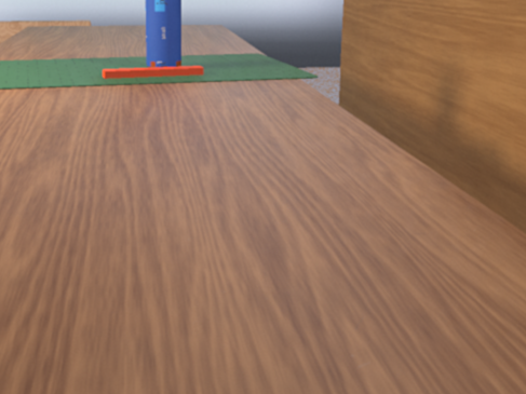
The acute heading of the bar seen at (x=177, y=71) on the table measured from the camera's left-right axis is 19°.
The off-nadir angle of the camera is 73°.
